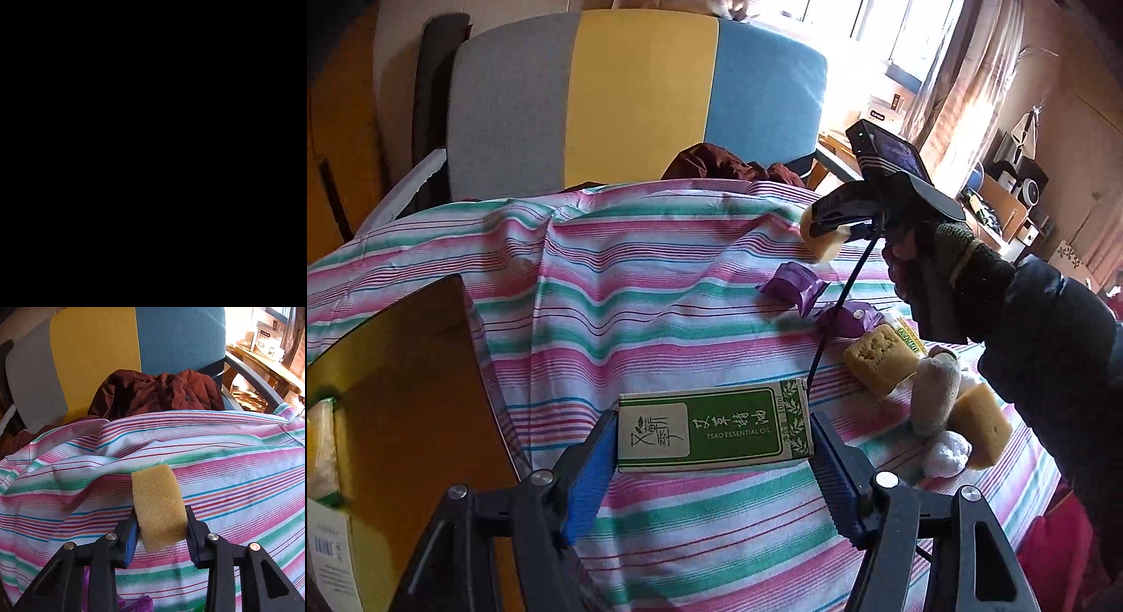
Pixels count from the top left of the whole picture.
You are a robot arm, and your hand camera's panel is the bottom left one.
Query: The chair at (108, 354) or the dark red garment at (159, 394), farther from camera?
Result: My answer is the chair.
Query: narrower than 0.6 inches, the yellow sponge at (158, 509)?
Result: No
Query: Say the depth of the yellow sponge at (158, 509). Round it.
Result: I'd estimate 4 inches.
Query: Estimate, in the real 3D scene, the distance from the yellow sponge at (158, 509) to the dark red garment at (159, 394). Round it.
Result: About 10 inches, straight-line.
